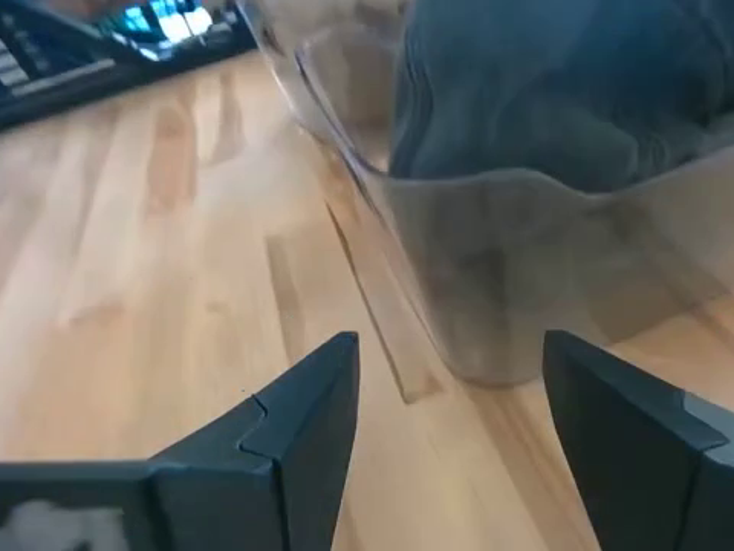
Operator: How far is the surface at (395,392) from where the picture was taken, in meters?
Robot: 0.210 meters
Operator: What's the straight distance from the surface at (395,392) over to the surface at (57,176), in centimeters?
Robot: 42.9 centimeters
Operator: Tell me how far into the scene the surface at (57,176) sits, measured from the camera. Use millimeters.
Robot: 485 millimeters
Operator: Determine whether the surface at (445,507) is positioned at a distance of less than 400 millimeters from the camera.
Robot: yes
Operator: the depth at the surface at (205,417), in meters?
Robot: 0.228 meters
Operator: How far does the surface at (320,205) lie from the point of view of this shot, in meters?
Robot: 0.332 meters
